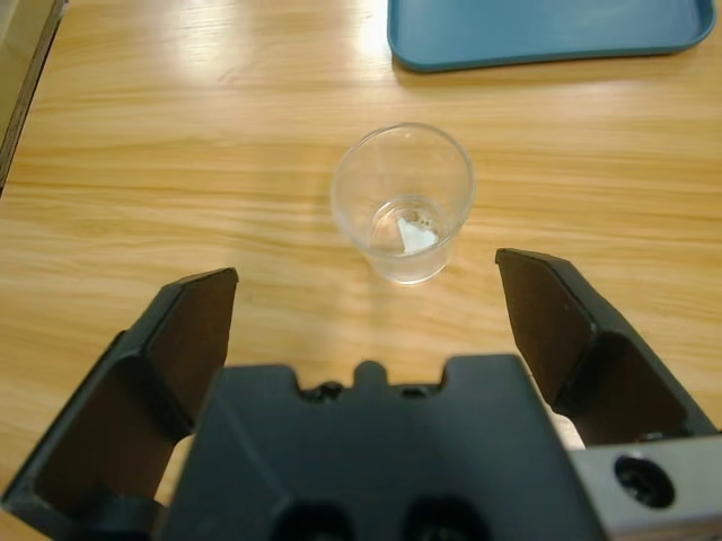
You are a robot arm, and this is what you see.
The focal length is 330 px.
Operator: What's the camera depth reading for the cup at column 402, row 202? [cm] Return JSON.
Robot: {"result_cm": 25.5}
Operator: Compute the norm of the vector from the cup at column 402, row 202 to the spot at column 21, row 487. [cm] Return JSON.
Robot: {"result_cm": 24.2}
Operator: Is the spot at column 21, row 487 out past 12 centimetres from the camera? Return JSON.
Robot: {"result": false}
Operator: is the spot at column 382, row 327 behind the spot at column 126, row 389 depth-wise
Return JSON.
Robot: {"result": true}
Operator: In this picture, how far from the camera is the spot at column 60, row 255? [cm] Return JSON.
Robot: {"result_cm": 31.0}
